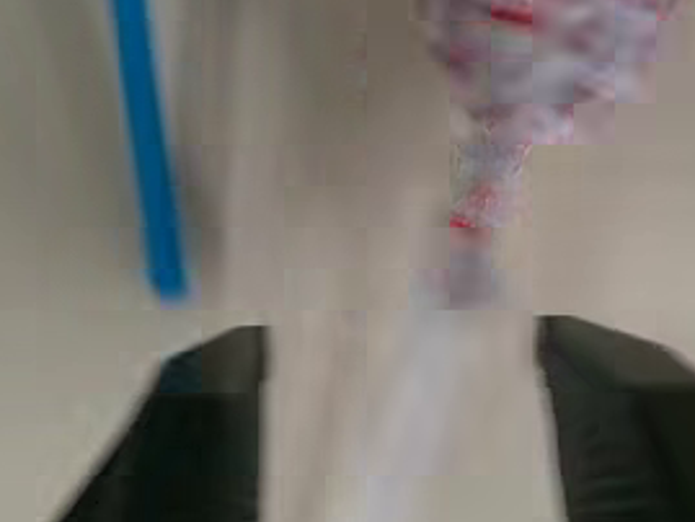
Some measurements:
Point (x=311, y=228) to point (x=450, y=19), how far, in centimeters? 3.4
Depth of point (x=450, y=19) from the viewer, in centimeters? 11.0
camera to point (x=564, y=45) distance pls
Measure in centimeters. 10.8
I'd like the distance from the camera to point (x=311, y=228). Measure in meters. 0.131
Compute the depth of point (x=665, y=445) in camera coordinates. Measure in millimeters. 72
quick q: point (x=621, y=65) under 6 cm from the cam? no
